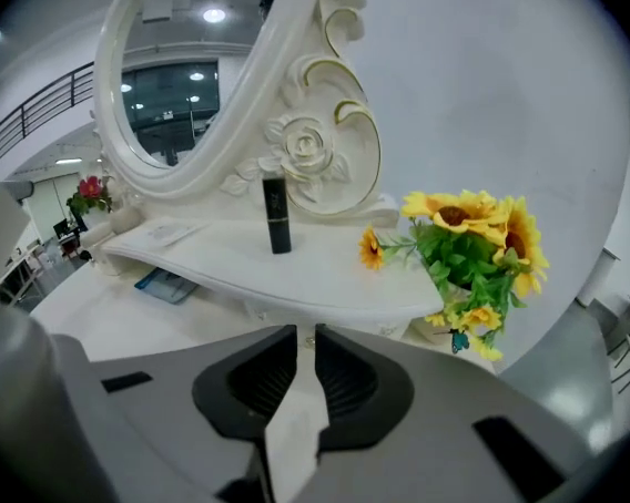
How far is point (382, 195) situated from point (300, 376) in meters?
0.224

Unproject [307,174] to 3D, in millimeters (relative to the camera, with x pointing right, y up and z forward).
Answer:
(-8, 88, 181)

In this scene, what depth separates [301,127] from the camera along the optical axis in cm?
15.6

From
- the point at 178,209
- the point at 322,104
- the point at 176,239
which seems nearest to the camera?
the point at 322,104

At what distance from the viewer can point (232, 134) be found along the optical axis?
0.550 ft

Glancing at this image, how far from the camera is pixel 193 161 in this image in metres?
0.192

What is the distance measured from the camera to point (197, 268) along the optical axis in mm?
144

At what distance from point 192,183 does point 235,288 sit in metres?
0.200

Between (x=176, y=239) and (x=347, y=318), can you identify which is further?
(x=176, y=239)

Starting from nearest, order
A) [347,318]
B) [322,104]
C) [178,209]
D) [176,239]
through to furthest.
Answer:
[347,318], [322,104], [176,239], [178,209]

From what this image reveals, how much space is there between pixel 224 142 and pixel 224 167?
3.5 cm

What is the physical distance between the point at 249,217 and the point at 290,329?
0.628ft

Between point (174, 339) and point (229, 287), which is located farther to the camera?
point (174, 339)

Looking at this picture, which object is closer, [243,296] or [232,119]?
[243,296]

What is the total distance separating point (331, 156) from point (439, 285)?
0.164 meters

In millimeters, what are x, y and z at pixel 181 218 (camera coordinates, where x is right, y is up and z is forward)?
(-249, 60, 257)

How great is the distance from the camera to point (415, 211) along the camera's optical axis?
13.8 centimetres

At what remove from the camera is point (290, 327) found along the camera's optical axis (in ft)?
0.329

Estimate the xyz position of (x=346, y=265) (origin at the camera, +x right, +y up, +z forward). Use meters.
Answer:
(0.029, -0.013, 0.150)

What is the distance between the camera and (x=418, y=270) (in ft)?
0.454

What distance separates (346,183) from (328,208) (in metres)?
0.039

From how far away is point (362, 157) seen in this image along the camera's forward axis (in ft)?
0.558

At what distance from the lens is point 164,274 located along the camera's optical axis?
0.259 meters
